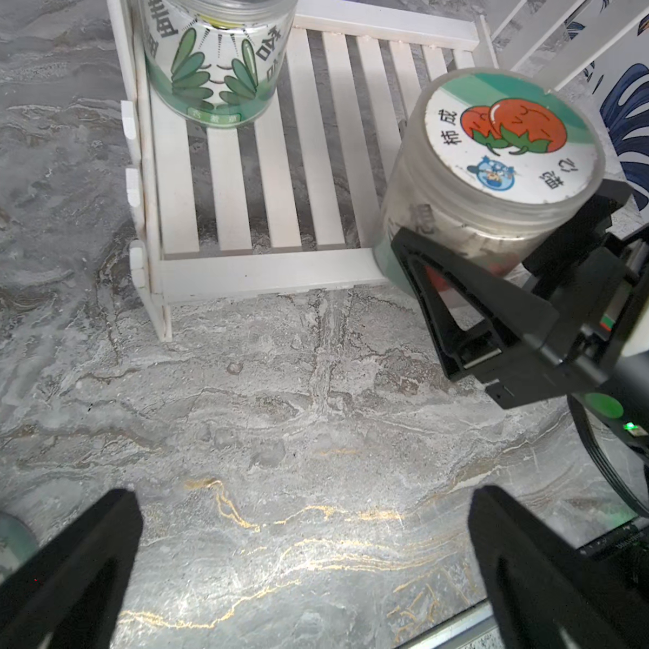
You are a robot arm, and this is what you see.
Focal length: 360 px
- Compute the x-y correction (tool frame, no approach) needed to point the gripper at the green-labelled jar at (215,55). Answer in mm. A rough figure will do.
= left: 45 and up: 110
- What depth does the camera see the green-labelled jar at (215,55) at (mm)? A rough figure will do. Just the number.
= 183
